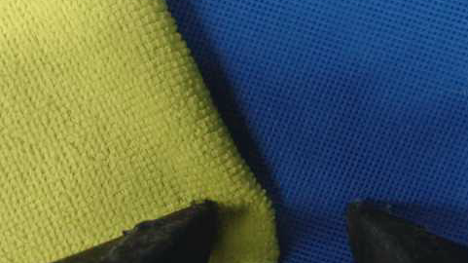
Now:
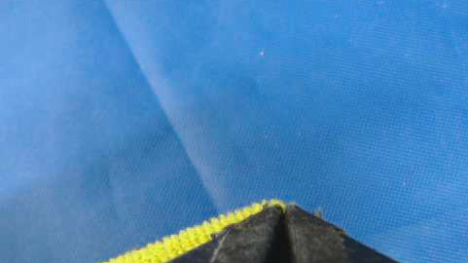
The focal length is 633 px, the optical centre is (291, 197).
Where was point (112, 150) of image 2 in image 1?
out of view
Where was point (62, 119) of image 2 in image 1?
out of view
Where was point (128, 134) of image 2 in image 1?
out of view
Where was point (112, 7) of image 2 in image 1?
out of view
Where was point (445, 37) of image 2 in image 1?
out of view
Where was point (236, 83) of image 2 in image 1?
out of view
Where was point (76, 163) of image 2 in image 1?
out of view
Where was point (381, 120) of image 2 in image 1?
out of view
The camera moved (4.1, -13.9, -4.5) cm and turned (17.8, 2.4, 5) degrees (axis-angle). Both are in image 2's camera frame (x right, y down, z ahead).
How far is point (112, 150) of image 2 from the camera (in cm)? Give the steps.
Same point in image 1: out of view, so can't triangulate
Depth by eye ≈ 26.9 cm
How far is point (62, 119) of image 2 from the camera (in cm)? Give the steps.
Same point in image 1: out of view, so can't triangulate
Depth by eye ≈ 27.2 cm
